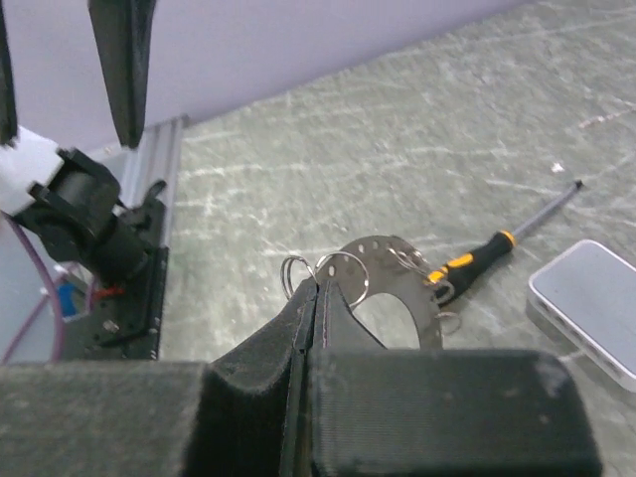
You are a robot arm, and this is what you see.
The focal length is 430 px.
Of the spot at (x=593, y=351) and the spot at (x=216, y=239), nearest the camera position is the spot at (x=593, y=351).
Between the spot at (x=344, y=219) and the spot at (x=216, y=239), the distance is 155 millimetres.
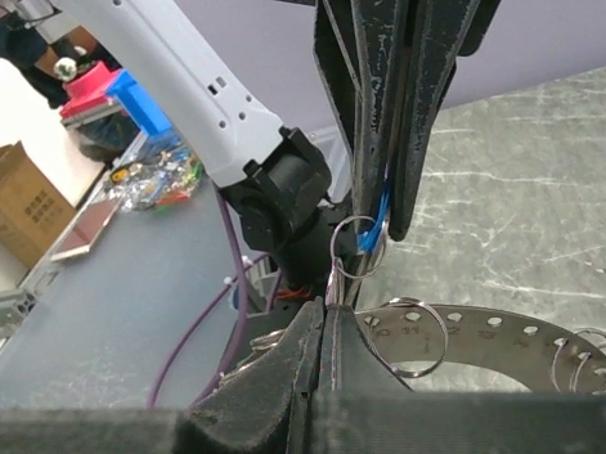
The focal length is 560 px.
Of the spot at (x=28, y=160) and the spot at (x=155, y=315), nearest the camera position is the spot at (x=155, y=315).
Between the spot at (x=288, y=79) and the spot at (x=174, y=140), the distance is 343 millimetres.
